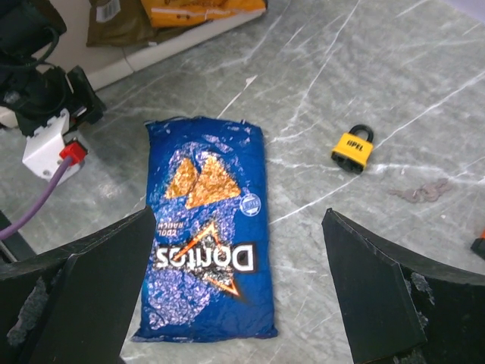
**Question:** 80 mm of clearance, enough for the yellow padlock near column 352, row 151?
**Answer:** Yes

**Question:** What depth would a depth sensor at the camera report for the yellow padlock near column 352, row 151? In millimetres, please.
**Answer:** 396

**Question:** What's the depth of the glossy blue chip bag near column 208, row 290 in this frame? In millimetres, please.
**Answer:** 372

